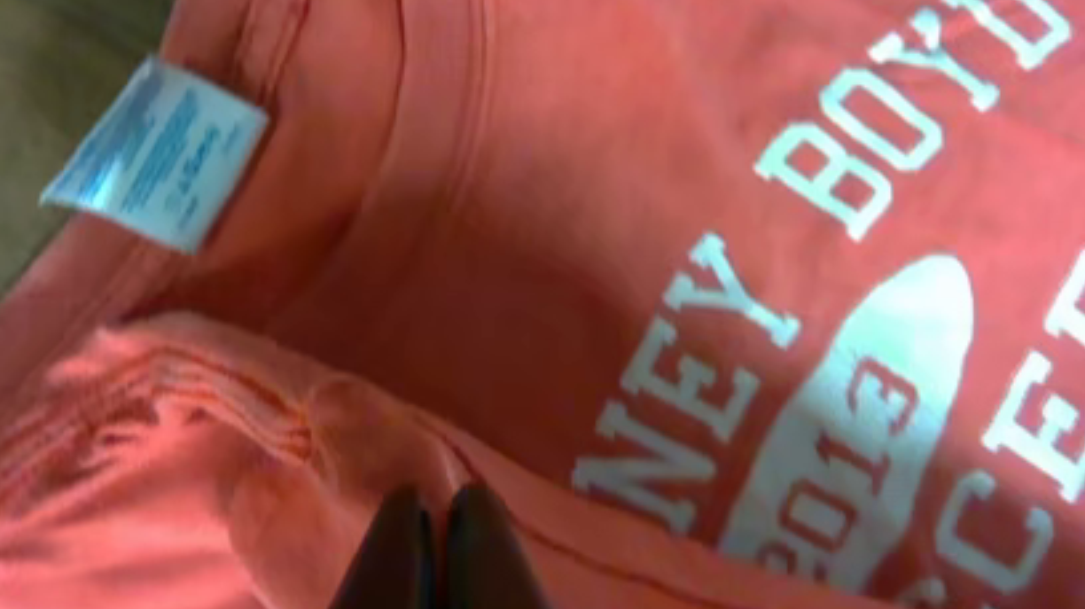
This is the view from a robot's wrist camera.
1. To slide the orange-red fabric near (756,49) toward the centre of the photo, which side of it should you push on, left or right?
right
2. Assuming grippers parked at each side edge of the image and the closer one picks things up, will the left gripper pick up the orange-red fabric near (756,49)?
no
